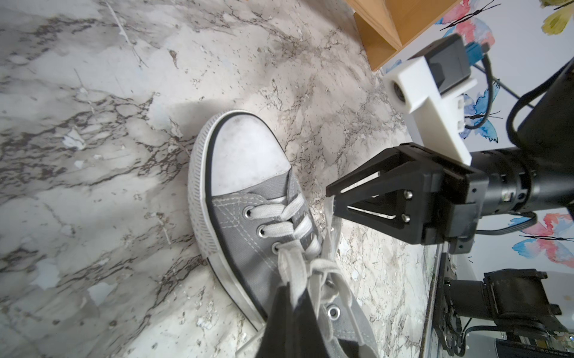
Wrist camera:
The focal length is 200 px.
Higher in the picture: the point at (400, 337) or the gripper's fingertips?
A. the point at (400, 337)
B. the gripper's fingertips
B
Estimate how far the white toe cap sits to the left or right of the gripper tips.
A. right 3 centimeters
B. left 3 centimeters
B
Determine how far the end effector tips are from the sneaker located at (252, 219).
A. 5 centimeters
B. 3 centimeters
A
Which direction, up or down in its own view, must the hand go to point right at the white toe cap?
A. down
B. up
B
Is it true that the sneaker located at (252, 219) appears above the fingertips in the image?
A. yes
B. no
A
